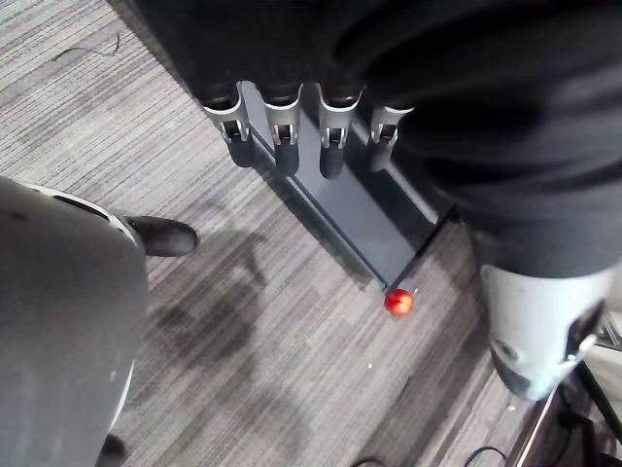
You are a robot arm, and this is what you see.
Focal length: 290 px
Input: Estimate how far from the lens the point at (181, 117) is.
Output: 21.7 in.
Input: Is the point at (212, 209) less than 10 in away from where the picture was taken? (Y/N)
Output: N.
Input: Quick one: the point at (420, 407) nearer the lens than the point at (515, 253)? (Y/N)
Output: N.
